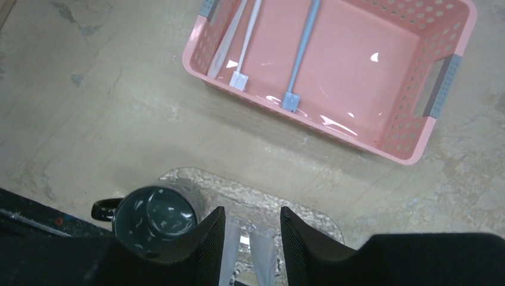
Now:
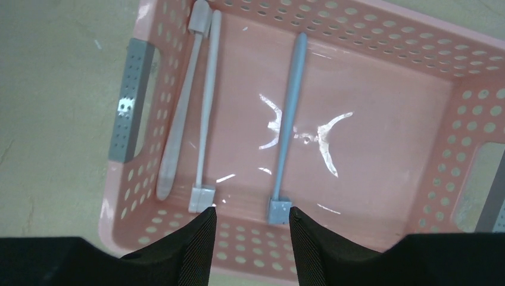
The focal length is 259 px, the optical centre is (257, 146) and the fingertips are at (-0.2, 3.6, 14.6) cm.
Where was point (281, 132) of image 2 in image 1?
[298, 49]
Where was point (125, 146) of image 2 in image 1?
[209, 8]
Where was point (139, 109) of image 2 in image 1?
out of view
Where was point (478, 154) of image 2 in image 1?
[430, 70]
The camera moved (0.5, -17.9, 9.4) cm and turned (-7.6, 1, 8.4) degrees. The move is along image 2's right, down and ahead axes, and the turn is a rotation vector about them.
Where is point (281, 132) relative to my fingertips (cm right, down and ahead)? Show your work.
Same point in image 1: (298, 49)
Lens distortion: small
Corrected for the turn = (298, 49) rotated by (7.6, -1, -8.4) degrees = (278, 3)
Disparity in y = 3 - 132 = -129 px
Pixels from centre = 3 - 146 = -143 px
Depth = (focal length * move down - pixels from centre * move ahead) / disparity = (259 * (-17.9) - (-143) * 9.4) / (-129) = (-4636.1 - (-1344.2)) / (-129) = -3291.9 / (-129) = 25.5 cm
Right of the camera = (x - centre x) * depth / focal length = (281 - 257) * 25.5 / 259 = 2.4 cm
Down from the camera = (y - centre y) * depth / focal length = (132 - 146) * 25.5 / 259 = -1.4 cm
From the fingertips = (right, down, depth) - fingertips = (2.4, -1.4, 25.5) - (-0.2, 3.6, 14.6) = (2.6, -5.0, 10.9) cm
Between the fingers? no
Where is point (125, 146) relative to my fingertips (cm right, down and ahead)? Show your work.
Same point in image 1: (209, 8)
Lens distortion: small
Corrected for the turn = (209, 8) rotated by (7.6, -1, -8.4) degrees = (176, -30)
Disparity in y = -30 - 146 = -176 px
Pixels from centre = -30 - 146 = -176 px
Depth = (focal length * move down - pixels from centre * move ahead) / disparity = (259 * (-17.9) - (-176) * 9.4) / (-176) = (-4636.1 - (-1654.4)) / (-176) = -2981.7 / (-176) = 16.9 cm
Right of the camera = (x - centre x) * depth / focal length = (125 - 257) * 16.9 / 259 = -8.6 cm
Down from the camera = (y - centre y) * depth / focal length = (146 - 146) * 16.9 / 259 = 0.0 cm
From the fingertips = (right, down, depth) - fingertips = (-8.6, 0.0, 16.9) - (-0.2, 3.6, 14.6) = (-8.4, -3.6, 2.3) cm
Between the fingers? no
